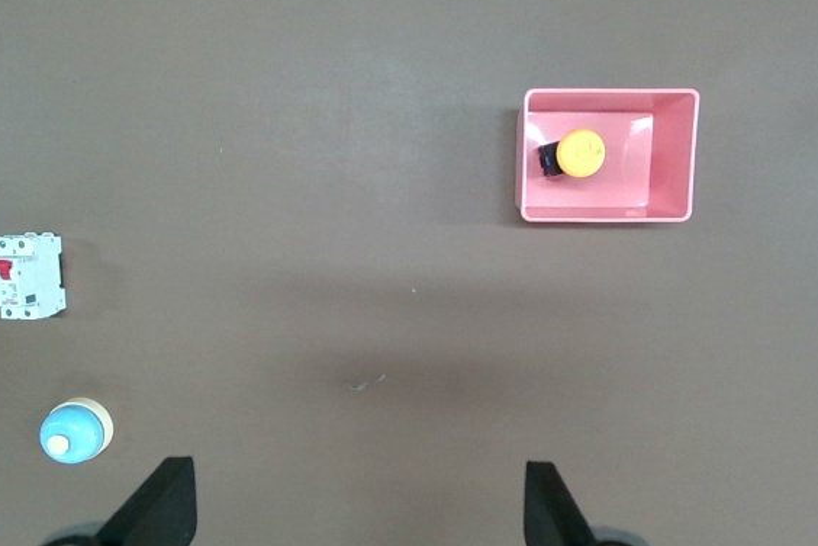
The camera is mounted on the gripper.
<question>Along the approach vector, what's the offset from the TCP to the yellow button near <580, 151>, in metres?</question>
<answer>0.303 m</answer>
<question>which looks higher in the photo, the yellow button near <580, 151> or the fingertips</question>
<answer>the yellow button near <580, 151></answer>
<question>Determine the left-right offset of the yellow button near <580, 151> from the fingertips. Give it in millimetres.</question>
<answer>right: 158 mm</answer>
